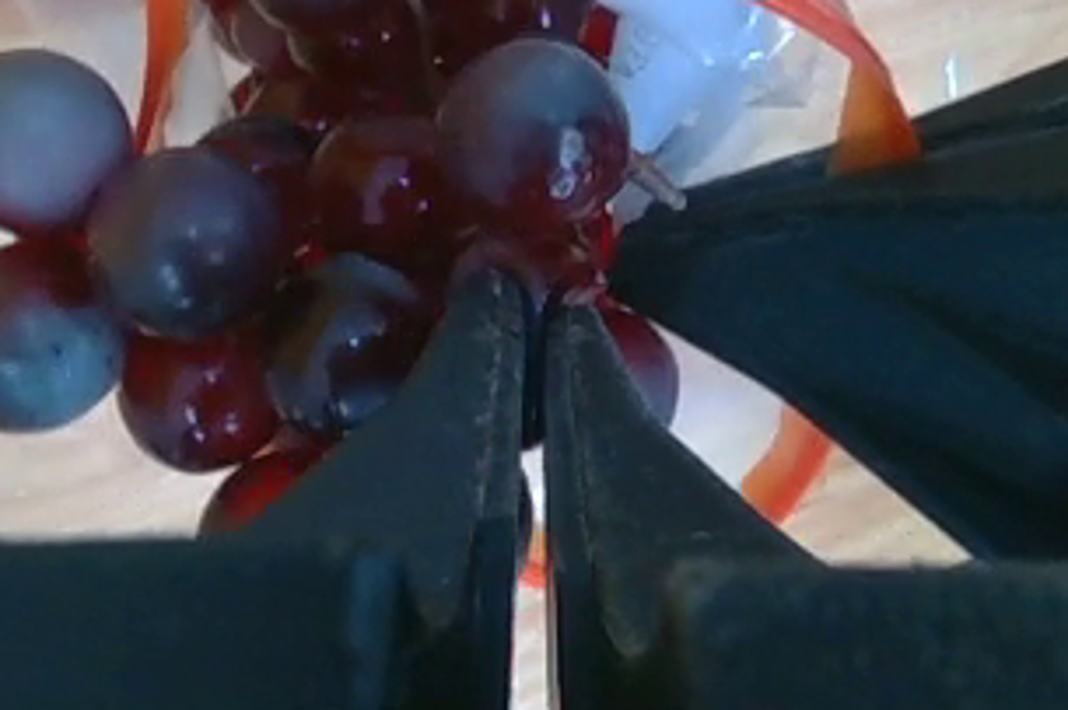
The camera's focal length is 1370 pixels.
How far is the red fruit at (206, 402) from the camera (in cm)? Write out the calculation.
True span ≈ 1.8 cm
Endpoints: (120, 405), (267, 400)
Span in the image = √((267 - 120)² + (405 - 400)²) = 147 px
Distance from the camera = focal length × true span / span in the image = 1370 × 1.8 / 147 = 16.8 cm
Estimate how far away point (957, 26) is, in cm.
43.5
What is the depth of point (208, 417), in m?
0.157
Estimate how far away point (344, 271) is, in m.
0.157
